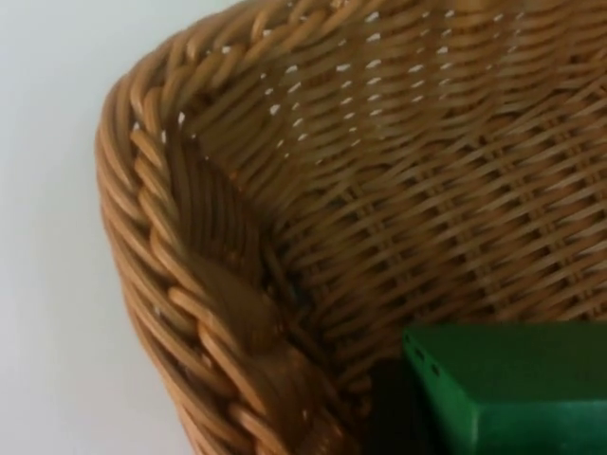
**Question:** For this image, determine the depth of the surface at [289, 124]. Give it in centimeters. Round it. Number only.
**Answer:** 15

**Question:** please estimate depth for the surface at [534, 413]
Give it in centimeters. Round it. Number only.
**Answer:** 8

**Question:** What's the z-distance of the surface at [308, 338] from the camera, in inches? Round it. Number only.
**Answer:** 6

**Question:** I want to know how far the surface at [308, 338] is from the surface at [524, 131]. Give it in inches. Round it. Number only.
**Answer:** 4

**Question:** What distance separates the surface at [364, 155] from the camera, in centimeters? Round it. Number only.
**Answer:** 17

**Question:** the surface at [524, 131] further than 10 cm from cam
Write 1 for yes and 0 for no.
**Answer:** 1

